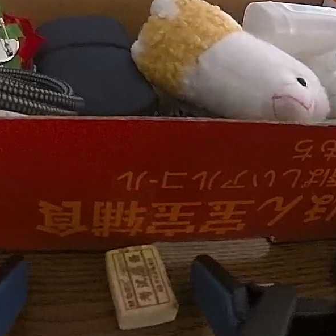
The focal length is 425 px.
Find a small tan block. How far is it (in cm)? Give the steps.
Pixel: (141, 293)
Edges: (110, 294), (168, 279)
Span in the image = sqrt((168 - 110)^2 + (294 - 279)^2) = 60 px
Actual span: about 2.3 cm
Depth = focal length * actual span / span in the image = 425 * 2.3 / 60 = 16.3 cm
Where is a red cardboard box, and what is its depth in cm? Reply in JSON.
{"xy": [57, 189], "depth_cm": 15.2}
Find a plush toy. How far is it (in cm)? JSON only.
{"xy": [222, 63], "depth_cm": 21.8}
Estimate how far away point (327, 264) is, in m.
0.18
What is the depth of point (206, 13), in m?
0.23
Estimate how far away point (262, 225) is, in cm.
17.5
